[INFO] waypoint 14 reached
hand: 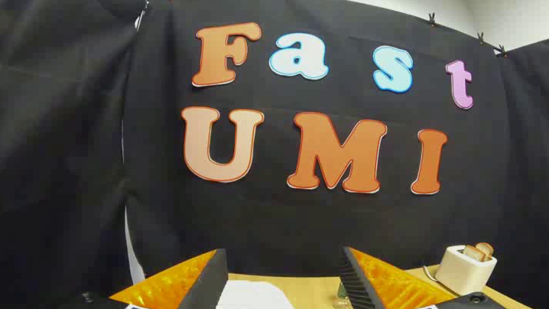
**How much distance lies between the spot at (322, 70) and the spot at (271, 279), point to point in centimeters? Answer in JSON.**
{"value_cm": 91.8}

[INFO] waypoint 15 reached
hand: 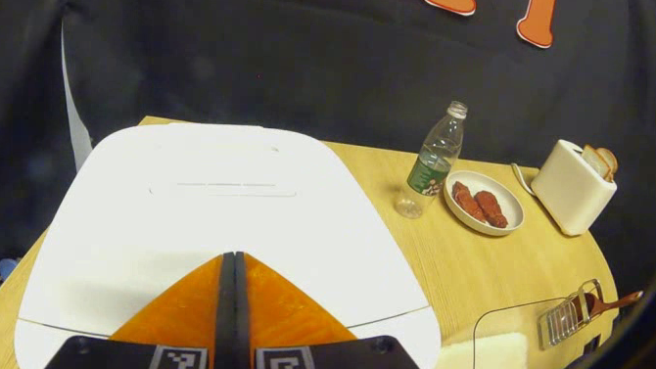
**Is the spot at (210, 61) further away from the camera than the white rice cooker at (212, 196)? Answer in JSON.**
{"value": true}

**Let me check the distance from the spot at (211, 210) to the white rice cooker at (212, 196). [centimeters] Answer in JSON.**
{"value_cm": 1.7}

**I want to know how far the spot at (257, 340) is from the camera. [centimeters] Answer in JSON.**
{"value_cm": 8.8}

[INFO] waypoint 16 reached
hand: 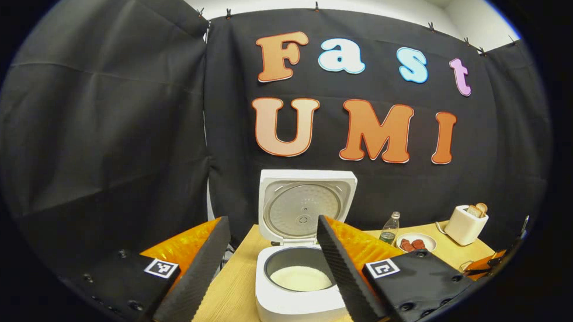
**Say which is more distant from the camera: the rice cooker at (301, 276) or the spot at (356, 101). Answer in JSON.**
{"value": "spot at (356, 101)"}

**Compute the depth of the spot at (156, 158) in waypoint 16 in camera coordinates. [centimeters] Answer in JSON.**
{"value_cm": 61.3}

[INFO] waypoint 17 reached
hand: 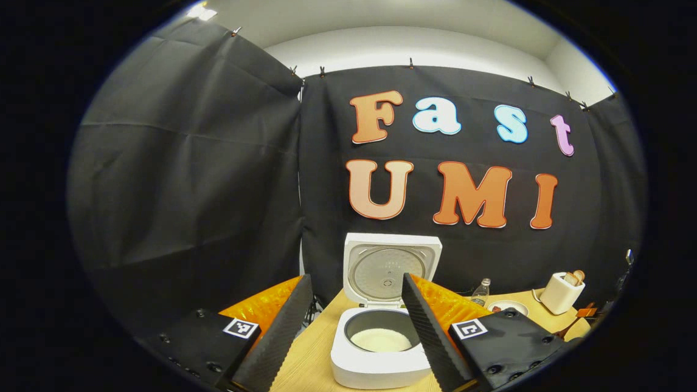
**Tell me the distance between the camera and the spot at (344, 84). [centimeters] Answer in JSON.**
{"value_cm": 100.2}

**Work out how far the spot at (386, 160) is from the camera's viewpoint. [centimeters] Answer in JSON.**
{"value_cm": 91.2}

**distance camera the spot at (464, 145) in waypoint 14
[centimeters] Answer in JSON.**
{"value_cm": 87.7}

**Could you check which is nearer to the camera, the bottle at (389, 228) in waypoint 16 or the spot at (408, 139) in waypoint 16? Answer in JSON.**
{"value": "bottle at (389, 228) in waypoint 16"}

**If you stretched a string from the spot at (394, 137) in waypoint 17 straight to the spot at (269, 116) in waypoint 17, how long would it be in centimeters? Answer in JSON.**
{"value_cm": 63.7}

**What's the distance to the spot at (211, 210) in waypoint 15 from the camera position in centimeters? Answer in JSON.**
{"value_cm": 21.4}

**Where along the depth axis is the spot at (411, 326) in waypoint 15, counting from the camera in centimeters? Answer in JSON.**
{"value_cm": 15.4}

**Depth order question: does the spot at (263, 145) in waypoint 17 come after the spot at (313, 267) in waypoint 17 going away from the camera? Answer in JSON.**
{"value": false}

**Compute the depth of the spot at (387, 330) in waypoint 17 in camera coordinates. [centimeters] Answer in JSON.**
{"value_cm": 44.5}

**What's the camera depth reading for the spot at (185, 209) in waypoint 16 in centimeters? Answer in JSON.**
{"value_cm": 79.2}

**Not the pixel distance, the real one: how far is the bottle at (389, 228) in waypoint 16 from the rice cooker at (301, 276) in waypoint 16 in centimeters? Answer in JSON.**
{"value_cm": 34.6}

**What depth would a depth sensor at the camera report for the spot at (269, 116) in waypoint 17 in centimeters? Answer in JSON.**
{"value_cm": 84.5}

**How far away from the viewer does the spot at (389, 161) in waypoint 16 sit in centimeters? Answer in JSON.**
{"value_cm": 81.2}

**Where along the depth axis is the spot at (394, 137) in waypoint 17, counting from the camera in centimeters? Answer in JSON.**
{"value_cm": 89.6}

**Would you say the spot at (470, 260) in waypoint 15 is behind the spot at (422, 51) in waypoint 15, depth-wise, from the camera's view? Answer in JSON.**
{"value": false}

